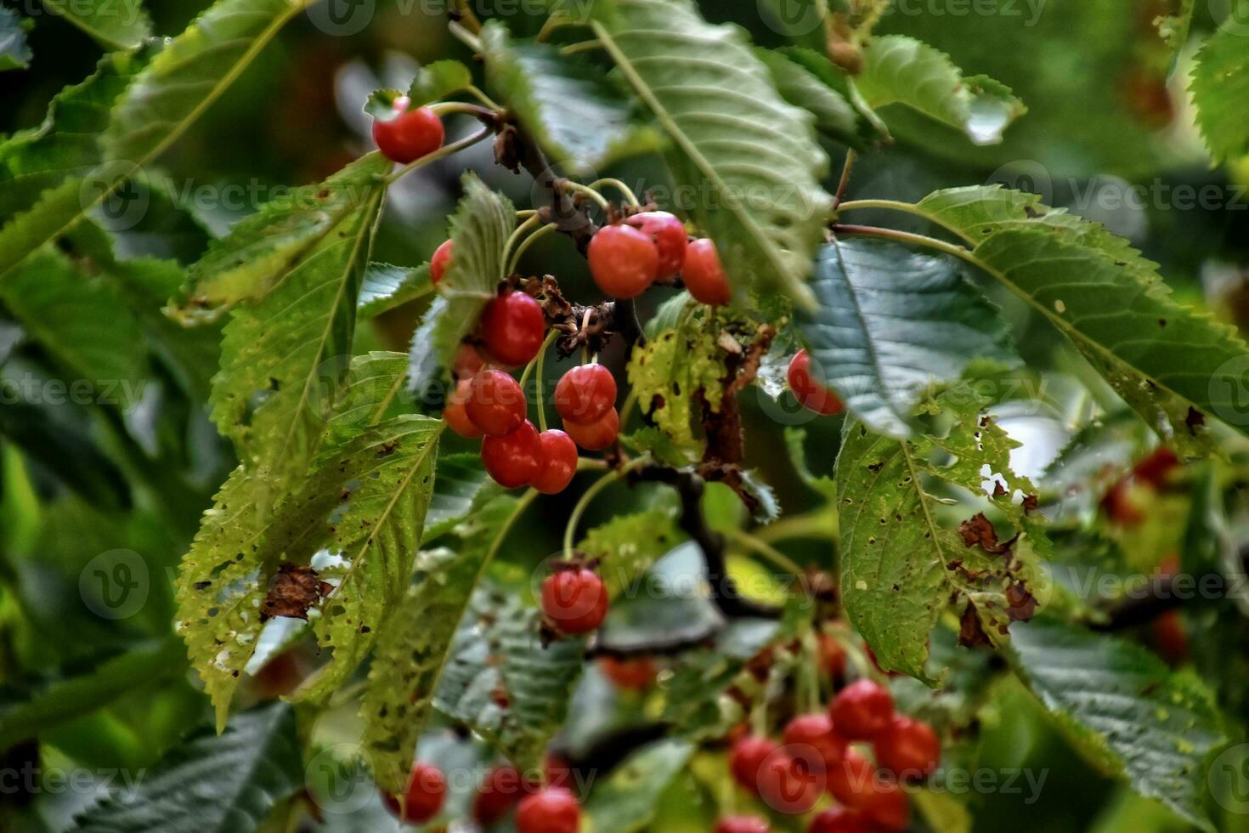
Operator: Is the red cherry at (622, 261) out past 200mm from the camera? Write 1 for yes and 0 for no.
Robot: 1
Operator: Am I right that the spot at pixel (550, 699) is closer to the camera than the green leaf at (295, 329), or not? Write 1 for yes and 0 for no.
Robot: 0
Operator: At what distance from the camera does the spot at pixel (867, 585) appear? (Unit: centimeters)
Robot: approximately 48.7cm
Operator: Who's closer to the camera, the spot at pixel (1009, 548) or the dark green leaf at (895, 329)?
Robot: the dark green leaf at (895, 329)
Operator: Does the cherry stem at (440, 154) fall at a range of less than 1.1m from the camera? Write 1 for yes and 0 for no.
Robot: 1
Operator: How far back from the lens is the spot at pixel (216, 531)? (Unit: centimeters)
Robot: approximately 46.4cm
